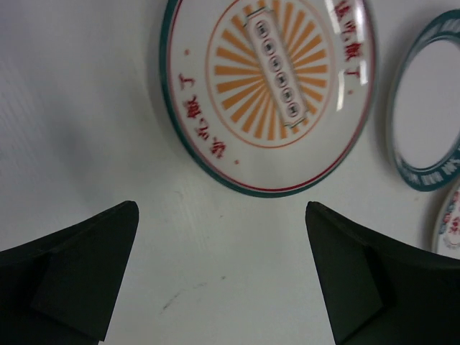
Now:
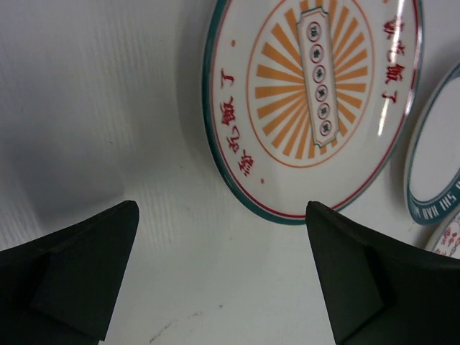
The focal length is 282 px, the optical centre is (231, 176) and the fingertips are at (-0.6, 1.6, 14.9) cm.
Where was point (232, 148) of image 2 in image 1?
[202, 136]
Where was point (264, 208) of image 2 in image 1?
[244, 186]
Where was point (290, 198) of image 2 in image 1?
[269, 174]
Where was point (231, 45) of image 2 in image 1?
[185, 54]
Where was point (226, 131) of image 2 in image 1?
[193, 124]
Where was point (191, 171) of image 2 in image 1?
[173, 159]
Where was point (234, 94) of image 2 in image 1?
[196, 92]
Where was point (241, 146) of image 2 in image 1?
[210, 134]
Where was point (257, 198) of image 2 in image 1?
[235, 177]
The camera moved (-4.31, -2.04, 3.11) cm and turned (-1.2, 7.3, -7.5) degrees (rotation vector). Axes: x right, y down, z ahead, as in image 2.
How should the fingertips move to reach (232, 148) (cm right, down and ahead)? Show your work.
In image 1: (202, 136)
Lens distortion: small
With the camera's turn undone = (202, 136) rotated by (1.2, -7.3, 7.5) degrees = (171, 123)
Parallax in x = 171 - 232 = -61 px
Pixels from centre = 171 - 231 = -60 px
Depth = (focal length * move right - pixels from centre * move ahead) / parallax = (282 * (-4.31) - (-60) * 3.11) / (-61) = (-1215.42 - (-186.6)) / (-61) = -1028.82 / (-61) = 16.9 cm
Right of the camera = (x - centre x) * depth / focal length = (232 - 231) * 16.9 / 282 = 0.1 cm
Down from the camera = (y - centre y) * depth / focal length = (148 - 176) * 16.9 / 282 = -1.7 cm
Offset = (right, down, depth) - fingertips = (0.1, -1.7, 16.9) - (-0.6, 1.6, 14.9) = (0.7, -3.3, 2.0) cm
Between the fingers? no
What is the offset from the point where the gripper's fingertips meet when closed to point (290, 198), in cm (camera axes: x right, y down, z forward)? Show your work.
In image 1: (269, 174)
Lens distortion: small
With the camera's turn undone = (269, 174) rotated by (1.2, -7.3, 7.5) degrees = (233, 171)
Parallax in x = 233 - 290 = -57 px
Pixels from centre = 233 - 231 = 2 px
Depth = (focal length * move right - pixels from centre * move ahead) / parallax = (282 * (-4.31) - 2 * 3.11) / (-57) = (-1215.42 - 6.22) / (-57) = -1221.64 / (-57) = 21.4 cm
Right of the camera = (x - centre x) * depth / focal length = (290 - 231) * 21.4 / 282 = 4.5 cm
Down from the camera = (y - centre y) * depth / focal length = (198 - 176) * 21.4 / 282 = 1.7 cm
Offset = (right, down, depth) - fingertips = (4.5, 1.7, 21.4) - (-0.6, 1.6, 14.9) = (5.1, 0.1, 6.5) cm
Between the fingers? no
